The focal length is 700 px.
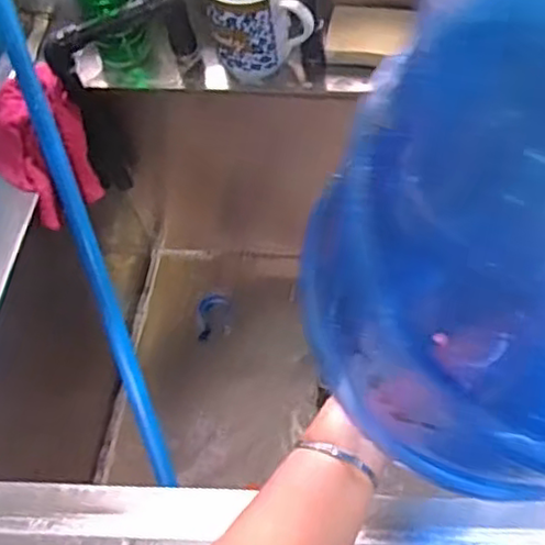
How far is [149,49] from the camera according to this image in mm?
834

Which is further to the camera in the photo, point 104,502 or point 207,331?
point 207,331

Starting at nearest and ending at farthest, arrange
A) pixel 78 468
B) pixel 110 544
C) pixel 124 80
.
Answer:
pixel 110 544 → pixel 124 80 → pixel 78 468

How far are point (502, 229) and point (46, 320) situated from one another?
521 millimetres

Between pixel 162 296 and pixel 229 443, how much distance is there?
0.24m

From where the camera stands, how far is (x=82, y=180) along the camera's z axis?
2.545ft

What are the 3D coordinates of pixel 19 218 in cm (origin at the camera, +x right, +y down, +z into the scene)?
(-24.5, -5.6, 72.6)

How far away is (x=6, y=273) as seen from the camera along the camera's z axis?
0.70m

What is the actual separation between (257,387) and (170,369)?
12.1 centimetres

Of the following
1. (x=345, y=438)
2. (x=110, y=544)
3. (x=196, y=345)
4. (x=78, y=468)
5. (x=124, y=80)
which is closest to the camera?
(x=345, y=438)

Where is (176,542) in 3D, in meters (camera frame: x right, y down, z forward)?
(-0.067, 0.196, 0.552)

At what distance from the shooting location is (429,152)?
16.58 inches

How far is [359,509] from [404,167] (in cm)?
21.1

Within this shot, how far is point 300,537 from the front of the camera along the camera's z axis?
420 millimetres

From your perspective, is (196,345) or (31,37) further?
(196,345)

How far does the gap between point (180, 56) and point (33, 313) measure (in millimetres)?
319

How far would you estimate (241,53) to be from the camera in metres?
0.77

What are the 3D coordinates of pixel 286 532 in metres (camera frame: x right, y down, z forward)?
(0.010, 0.147, 0.422)

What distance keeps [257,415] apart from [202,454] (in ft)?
0.28

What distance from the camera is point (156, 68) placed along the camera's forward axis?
850 mm

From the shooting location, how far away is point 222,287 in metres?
1.07

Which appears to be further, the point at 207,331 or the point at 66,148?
the point at 207,331

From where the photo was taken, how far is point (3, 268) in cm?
70.4
